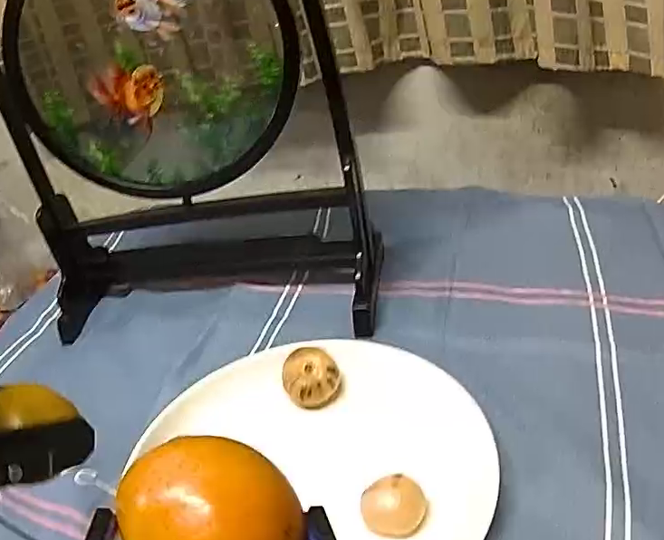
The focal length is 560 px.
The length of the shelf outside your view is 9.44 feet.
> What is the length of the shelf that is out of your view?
It is 9.44 feet.
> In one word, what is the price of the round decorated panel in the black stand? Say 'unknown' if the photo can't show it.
Unknown
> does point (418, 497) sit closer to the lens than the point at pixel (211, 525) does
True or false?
false
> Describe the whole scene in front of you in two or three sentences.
A white plate with two small round brownish objects on it sits on a blue cloth with white and pink stripes, and a shiny orange, rounded object is at the gripper in the foreground. Behind the plate is a black stand holding a round, see-through panel decorated with goldfish and green plants. A beige patterned curtain hangs in the background.
